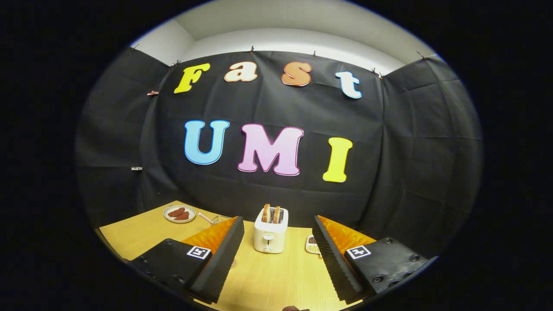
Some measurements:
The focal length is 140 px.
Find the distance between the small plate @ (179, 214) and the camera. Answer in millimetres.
about 603 millimetres
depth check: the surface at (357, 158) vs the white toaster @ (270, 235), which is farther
the surface at (357, 158)
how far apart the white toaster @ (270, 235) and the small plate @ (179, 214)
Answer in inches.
about 22.4 inches
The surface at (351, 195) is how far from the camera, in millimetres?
about 794 millimetres
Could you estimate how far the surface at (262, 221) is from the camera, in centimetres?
about 49.0 centimetres
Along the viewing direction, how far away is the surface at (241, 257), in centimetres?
about 38.6 centimetres
